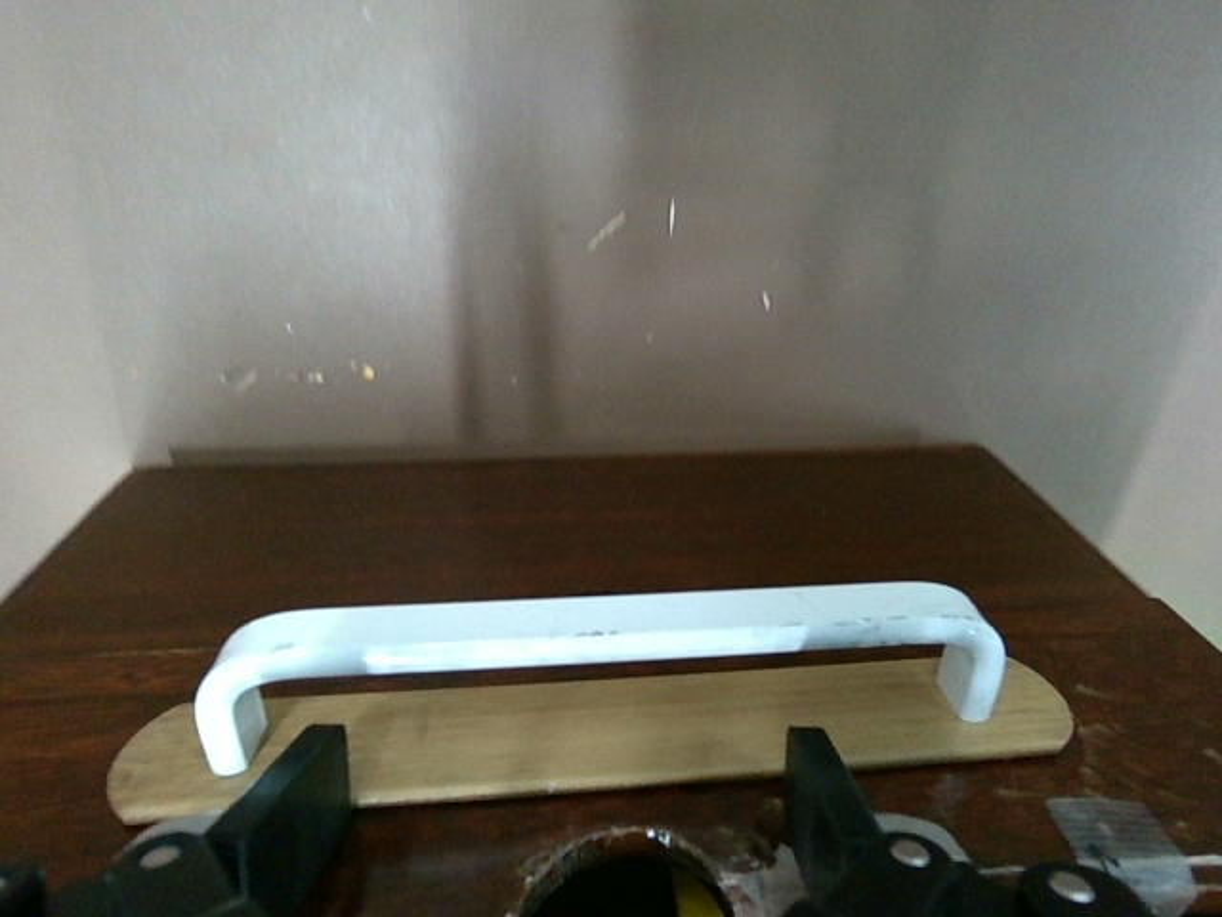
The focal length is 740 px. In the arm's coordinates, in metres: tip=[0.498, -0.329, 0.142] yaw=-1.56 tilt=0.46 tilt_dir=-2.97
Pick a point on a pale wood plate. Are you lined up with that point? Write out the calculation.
Pale wood plate: pixel (573, 736)
Going straight down, the gripper lands at: (570, 746)
Error right in the image ≈ 0.000 m
Error up in the image ≈ 0.001 m
Image right, in the arm's axes = (cos(yaw), sin(yaw)) = (cos(-1.56), sin(-1.56)) = (0.011, -1.000)
Image up, in the arm's axes = (-sin(yaw), cos(yaw)) = (1.000, 0.011)
Move = error right × image right + error up × image up = 0.000 × (0.011, -1.000) + 0.001 × (1.000, 0.011) = (0.001, 0.000) m
Goal = tip + move = (0.498, -0.329) + (0.001, 0.000) = (0.499, -0.329) m
Distance to move = √(0.001² + 0.000²) = 0.001 m
Lined up (within 0.02 m)? 0.001 < 0.02, so yes
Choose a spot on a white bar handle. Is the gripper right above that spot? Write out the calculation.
White bar handle: pixel (613, 625)
Going straight down, the gripper lands at: (570, 746)
Error right in the image ≈ 0.010 m
Error up in the image ≈ 0.032 m
Image right, in the arm's axes = (cos(yaw), sin(yaw)) = (cos(-1.56), sin(-1.56)) = (0.011, -1.000)
Image up, in the arm's axes = (-sin(yaw), cos(yaw)) = (1.000, 0.011)
Move = error right × image right + error up × image up = 0.010 × (0.011, -1.000) + 0.032 × (1.000, 0.011) = (0.032, -0.010) m
Goal = tip + move = (0.498, -0.329) + (0.032, -0.010) = (0.530, -0.339) m
Distance to move = √(0.032² + (-0.010)²) = 0.034 m
Lined up (within 0.02 m)? 0.034 ≥ 0.02, so no
